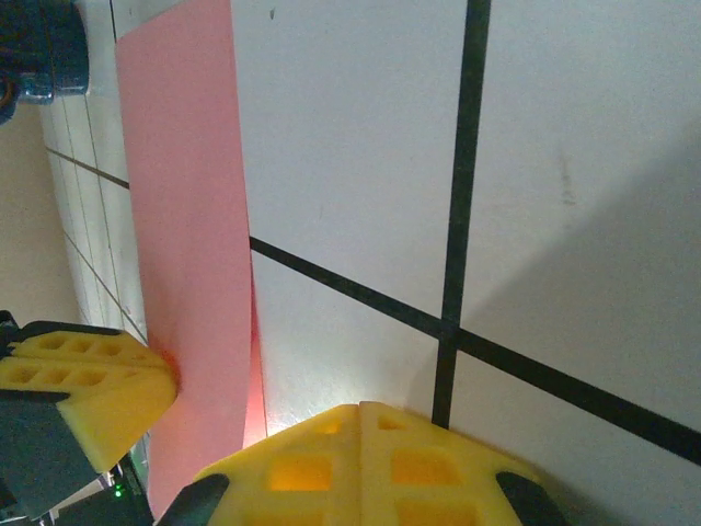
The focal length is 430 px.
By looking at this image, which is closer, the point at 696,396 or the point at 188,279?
the point at 696,396

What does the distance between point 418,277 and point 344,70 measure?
0.039 metres

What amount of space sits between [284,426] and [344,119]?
92mm

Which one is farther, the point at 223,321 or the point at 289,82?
the point at 223,321

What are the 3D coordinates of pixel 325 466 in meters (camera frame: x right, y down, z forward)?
(-0.004, 0.032, 0.069)

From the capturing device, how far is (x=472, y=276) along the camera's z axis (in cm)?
6.4

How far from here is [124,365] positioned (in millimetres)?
173

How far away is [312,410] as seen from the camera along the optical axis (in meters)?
0.112

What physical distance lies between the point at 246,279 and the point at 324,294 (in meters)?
0.038

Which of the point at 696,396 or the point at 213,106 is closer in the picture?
the point at 696,396

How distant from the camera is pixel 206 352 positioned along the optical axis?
0.162m

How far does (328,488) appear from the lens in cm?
6.5

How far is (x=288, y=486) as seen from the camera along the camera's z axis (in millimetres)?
72

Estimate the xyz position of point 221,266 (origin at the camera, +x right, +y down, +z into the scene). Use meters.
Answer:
(-0.041, 0.000, 0.138)

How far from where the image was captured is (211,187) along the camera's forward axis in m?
0.133

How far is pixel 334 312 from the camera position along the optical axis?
0.312 ft

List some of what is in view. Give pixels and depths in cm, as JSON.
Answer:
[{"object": "sheet", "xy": [187, 219], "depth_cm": 15.4}]

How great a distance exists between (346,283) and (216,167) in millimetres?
64
